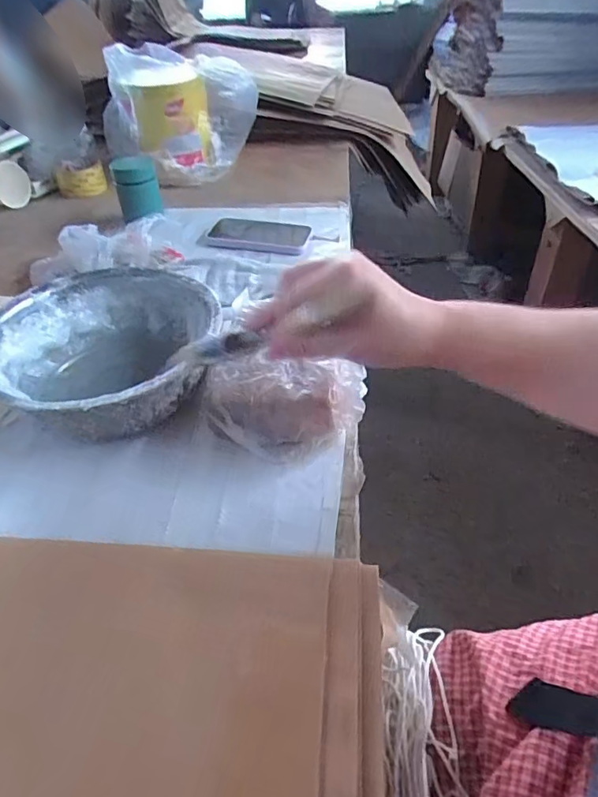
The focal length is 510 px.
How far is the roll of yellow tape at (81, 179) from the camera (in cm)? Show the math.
Endpoints: (56, 179), (106, 179)
Actual size ≈ 9.5 cm
Size in pixels = 106 - 56 = 50 px
Distance from the camera = focal length · actual size / size in pixels = 510 · 9.5 / 50 = 96.9 cm
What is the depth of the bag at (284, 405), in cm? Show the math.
Endpoints: (202, 405), (364, 405)
Actual size ≈ 14.0 cm
Size in pixels = 364 - 202 = 162 px
Distance from the camera = focal length · actual size / size in pixels = 510 · 14.0 / 162 = 44.1 cm
